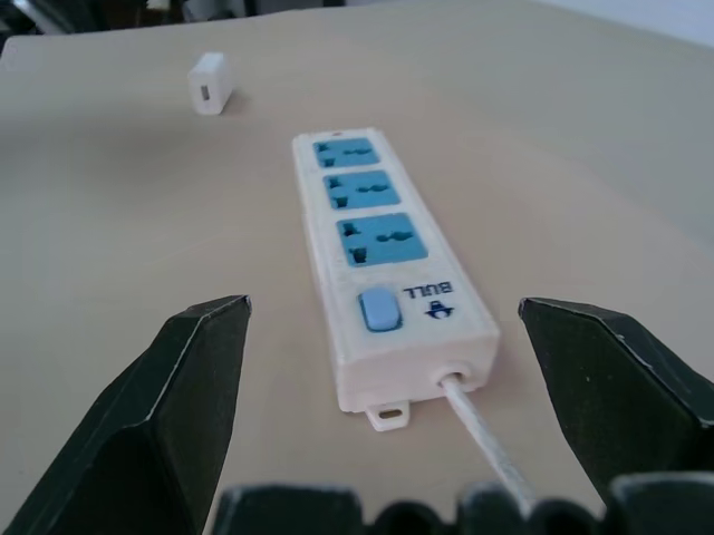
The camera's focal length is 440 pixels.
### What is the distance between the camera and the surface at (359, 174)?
Roughly 22.7 centimetres from the viewpoint.

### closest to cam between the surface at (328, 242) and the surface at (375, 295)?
The surface at (375, 295) is nearer the lens.

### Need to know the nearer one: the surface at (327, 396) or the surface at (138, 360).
The surface at (138, 360) sits closer.

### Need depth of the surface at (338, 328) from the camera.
14.7 centimetres.

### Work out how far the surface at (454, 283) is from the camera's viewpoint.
About 16.3 centimetres.

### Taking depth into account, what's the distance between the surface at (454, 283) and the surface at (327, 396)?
6.5 centimetres or so.

